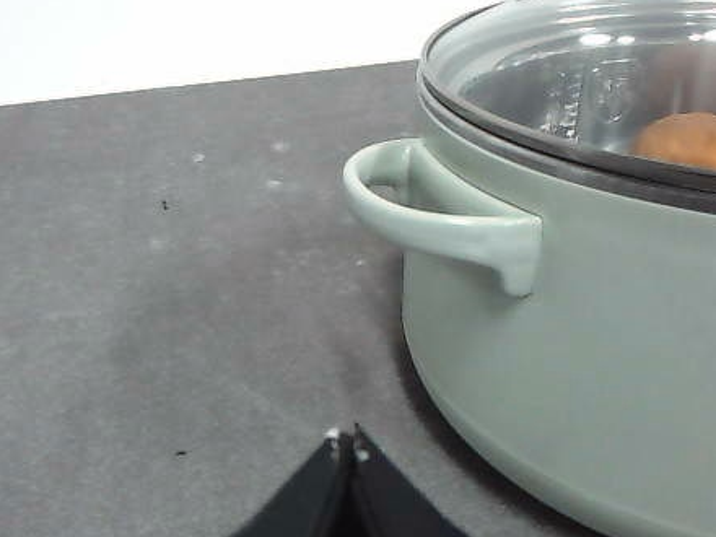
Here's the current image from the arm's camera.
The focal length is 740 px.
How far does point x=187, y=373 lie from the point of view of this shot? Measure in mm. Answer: I'd estimate 346 mm.
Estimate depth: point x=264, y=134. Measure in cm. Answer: Somewhere near 61.1 cm.
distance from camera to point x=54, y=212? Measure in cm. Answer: Close to 50.3 cm.
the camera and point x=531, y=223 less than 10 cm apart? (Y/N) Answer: N
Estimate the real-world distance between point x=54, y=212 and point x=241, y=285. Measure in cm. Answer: Looks like 17.4 cm.
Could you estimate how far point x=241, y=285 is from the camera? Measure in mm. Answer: Its depth is about 412 mm.
